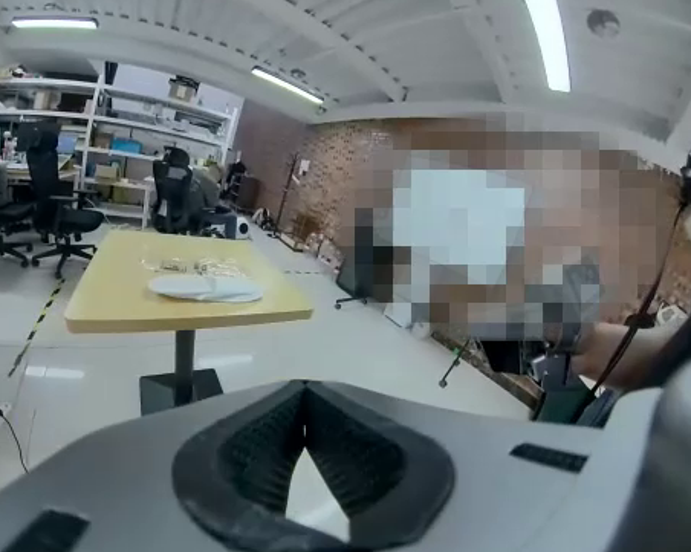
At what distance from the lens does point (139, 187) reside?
83.54 inches

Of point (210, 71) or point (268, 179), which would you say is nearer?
point (210, 71)

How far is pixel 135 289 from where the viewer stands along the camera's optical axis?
38.7cm

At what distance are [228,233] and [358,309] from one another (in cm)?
179.8

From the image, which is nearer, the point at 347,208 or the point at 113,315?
the point at 113,315

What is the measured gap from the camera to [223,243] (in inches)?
34.60

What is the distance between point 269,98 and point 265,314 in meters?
4.287

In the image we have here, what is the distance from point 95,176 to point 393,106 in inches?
162.38

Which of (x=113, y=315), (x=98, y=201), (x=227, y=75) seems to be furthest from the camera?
(x=227, y=75)

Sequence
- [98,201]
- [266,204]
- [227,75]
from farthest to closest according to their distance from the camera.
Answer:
1. [266,204]
2. [227,75]
3. [98,201]

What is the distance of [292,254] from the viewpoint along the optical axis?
3.617 meters

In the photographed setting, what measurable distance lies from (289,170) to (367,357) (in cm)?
422.9

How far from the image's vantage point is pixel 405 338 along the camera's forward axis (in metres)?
2.332

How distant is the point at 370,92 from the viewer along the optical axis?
3192 mm

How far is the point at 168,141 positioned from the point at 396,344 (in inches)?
197.98

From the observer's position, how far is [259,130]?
574.0cm

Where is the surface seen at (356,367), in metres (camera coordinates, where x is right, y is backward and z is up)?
(0.095, -1.628, -0.664)

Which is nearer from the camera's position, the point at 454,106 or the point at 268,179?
the point at 454,106

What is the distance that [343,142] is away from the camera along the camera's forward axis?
358.7cm

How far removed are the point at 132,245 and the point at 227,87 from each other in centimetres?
390.2

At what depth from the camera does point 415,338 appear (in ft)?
7.856

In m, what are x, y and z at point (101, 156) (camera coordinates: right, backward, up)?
(-3.140, -1.787, 1.616)

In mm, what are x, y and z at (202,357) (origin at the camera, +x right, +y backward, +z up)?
(-814, -1138, -486)
